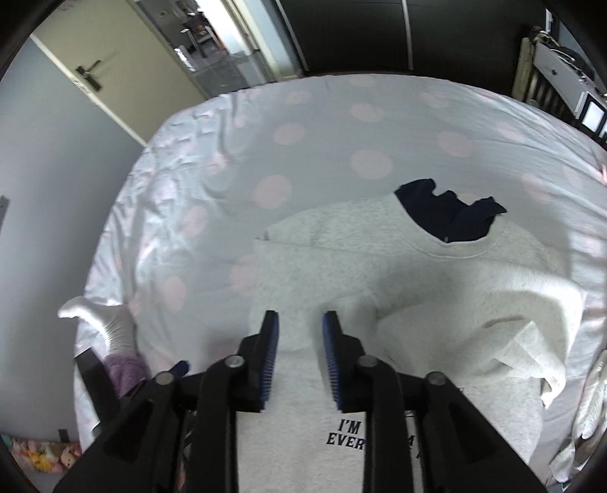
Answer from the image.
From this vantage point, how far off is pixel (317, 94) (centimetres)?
46.9

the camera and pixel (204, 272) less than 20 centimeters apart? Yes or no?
No.

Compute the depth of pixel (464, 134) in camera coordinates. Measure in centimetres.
31.9

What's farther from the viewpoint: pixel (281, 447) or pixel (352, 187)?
pixel (352, 187)

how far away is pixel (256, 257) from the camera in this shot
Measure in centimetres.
35.7

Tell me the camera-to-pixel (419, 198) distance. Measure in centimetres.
26.2

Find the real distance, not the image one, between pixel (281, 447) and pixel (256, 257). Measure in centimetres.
28.2

